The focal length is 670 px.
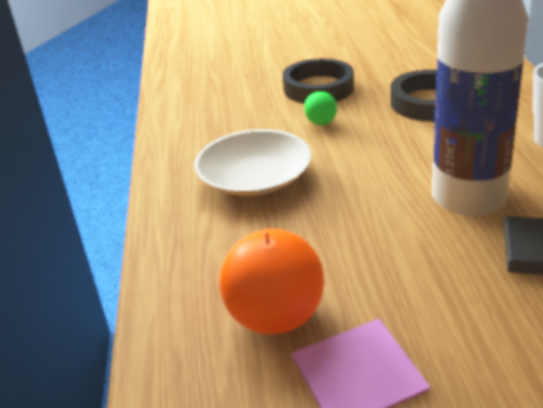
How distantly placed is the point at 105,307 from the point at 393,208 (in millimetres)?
1484

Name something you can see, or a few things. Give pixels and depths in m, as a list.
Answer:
- tile [359, 375]: 0.484 m
- ball [320, 108]: 0.774 m
- bottle [480, 62]: 0.537 m

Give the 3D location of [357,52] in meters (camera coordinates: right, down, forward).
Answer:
(0.129, -0.226, 0.974)

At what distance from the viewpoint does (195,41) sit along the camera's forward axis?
41.85 inches

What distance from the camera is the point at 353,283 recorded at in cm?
56.9

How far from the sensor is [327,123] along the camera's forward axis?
0.790 meters

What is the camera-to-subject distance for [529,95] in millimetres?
817

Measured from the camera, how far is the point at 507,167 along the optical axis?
0.608m

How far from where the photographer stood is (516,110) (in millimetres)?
577

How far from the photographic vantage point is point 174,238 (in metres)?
0.646

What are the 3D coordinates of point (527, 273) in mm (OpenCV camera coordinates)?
(218, 59, 552)

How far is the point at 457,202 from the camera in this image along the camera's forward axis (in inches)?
24.64
